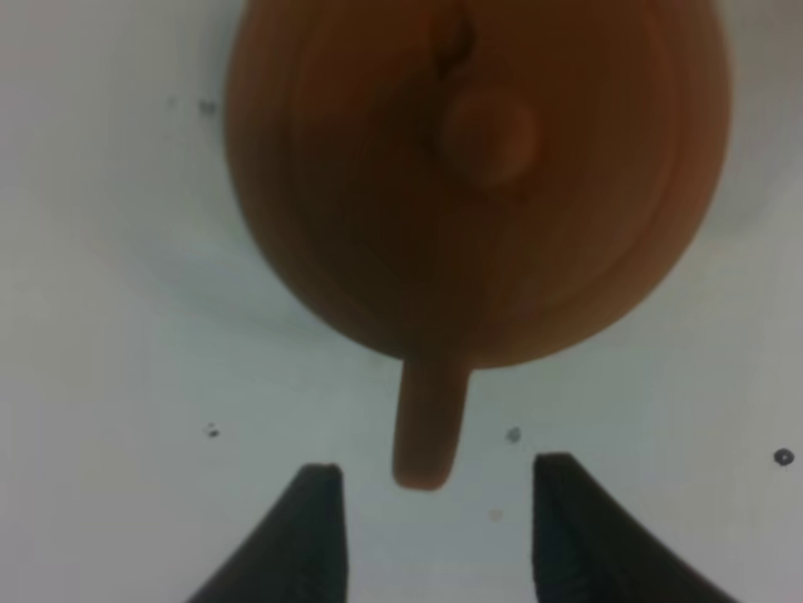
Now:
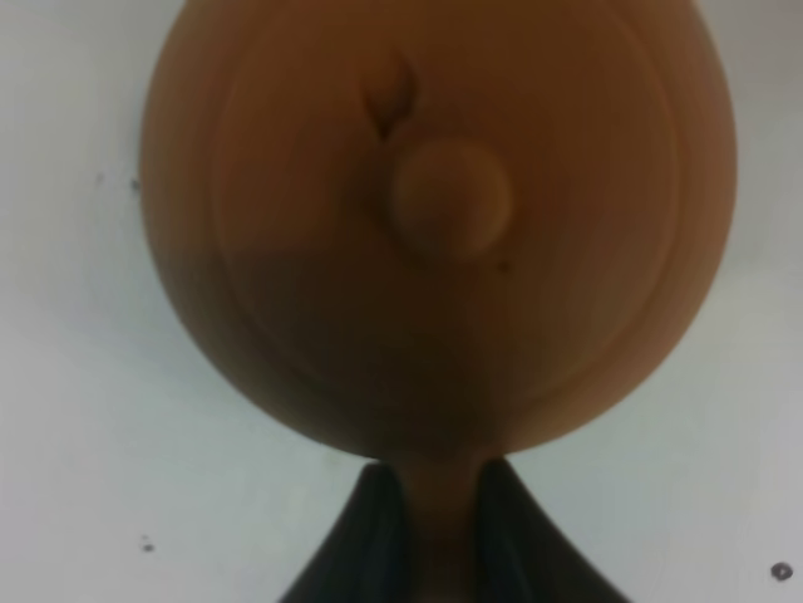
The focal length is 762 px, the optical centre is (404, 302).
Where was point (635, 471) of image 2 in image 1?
[648, 368]
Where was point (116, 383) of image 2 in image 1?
[182, 292]
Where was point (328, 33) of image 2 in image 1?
out of view
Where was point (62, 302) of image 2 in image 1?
[134, 218]
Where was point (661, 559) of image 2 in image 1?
[672, 448]
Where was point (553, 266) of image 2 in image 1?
[573, 176]
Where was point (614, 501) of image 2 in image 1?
[628, 396]
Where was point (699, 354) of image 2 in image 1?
[707, 259]
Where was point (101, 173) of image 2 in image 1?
[166, 101]
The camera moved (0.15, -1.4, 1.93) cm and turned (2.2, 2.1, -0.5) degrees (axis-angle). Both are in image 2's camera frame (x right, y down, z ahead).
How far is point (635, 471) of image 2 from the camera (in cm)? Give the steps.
In image 1: (648, 368)
Lens distortion: small
With the camera's turn undone = (648, 368) rotated by (-2.2, -2.1, 0.5) degrees = (618, 399)
Disparity in y = 399 - 471 = -72 px
Pixels from centre = 399 - 302 = 97 px
Depth = (focal length * move down - pixels from centre * move ahead) / disparity = (762 * (-1.4) - 97 * 1.93) / (-72) = (-1066.8 - 187.21) / (-72) = -1254.01 / (-72) = 17.4 cm
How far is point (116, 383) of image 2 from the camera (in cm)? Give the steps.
In image 1: (182, 292)
Lens distortion: small
With the camera's turn undone = (182, 292) rotated by (-2.2, -2.1, 0.5) degrees = (151, 319)
Disparity in y = 319 - 383 = -64 px
Pixels from centre = 319 - 302 = 17 px
Depth = (focal length * move down - pixels from centre * move ahead) / disparity = (762 * (-1.4) - 17 * 1.93) / (-64) = (-1066.8 - 32.81) / (-64) = -1099.61 / (-64) = 17.2 cm
